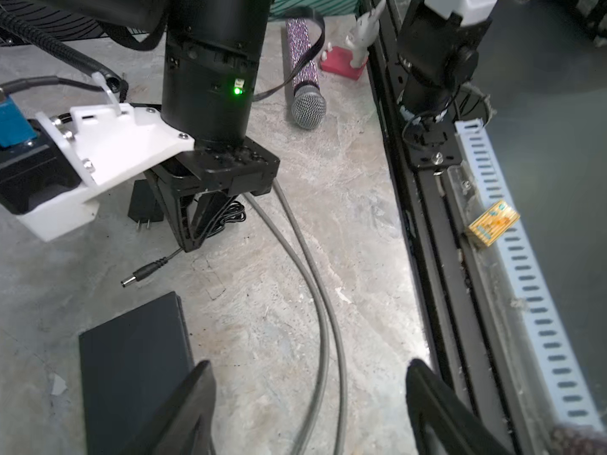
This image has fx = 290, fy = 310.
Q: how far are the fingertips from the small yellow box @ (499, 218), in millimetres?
335

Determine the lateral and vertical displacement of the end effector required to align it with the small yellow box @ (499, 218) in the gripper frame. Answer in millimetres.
right by 228, down by 75

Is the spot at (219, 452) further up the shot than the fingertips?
no

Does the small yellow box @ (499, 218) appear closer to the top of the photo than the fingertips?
yes

